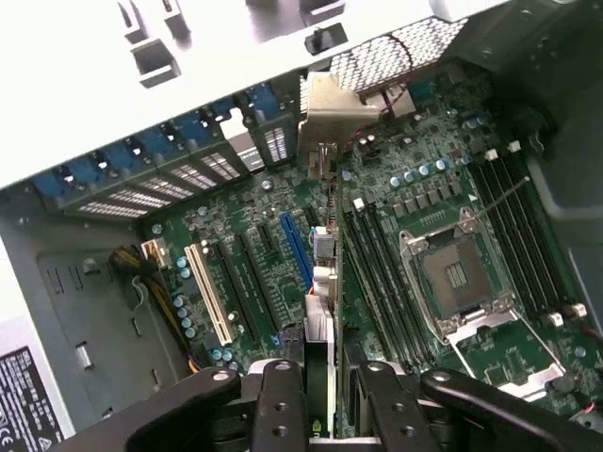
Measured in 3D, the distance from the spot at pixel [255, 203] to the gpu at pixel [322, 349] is 19.7 cm.
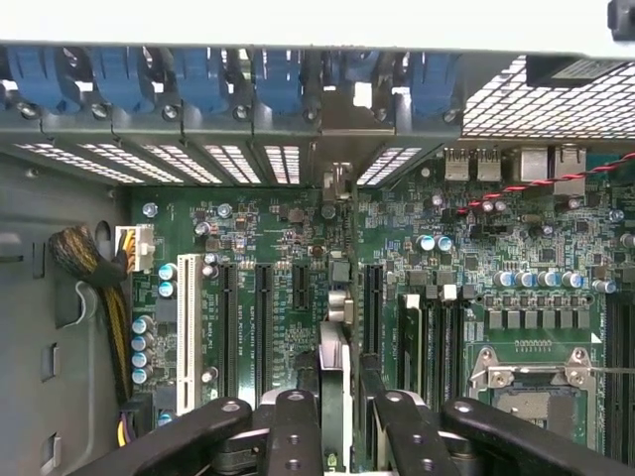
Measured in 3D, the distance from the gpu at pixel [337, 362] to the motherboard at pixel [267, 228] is 10.6 cm.
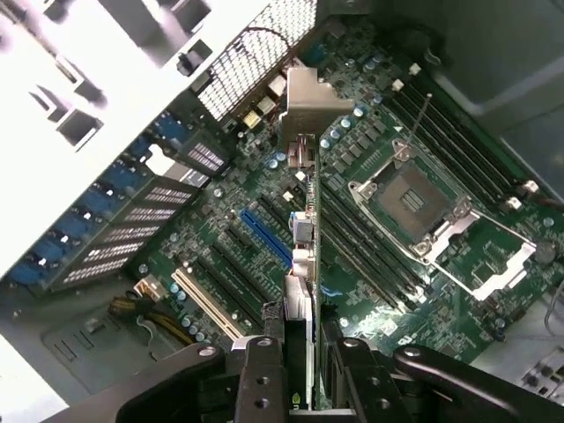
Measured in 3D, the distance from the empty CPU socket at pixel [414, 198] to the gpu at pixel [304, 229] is 19.3 cm.
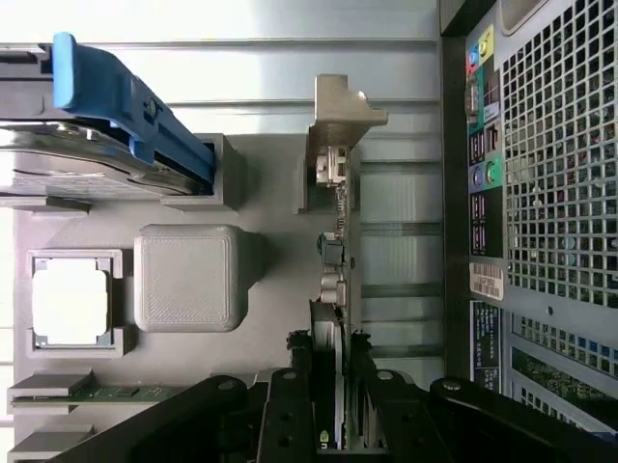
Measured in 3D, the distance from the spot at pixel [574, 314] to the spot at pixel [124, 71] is 17.0 cm.
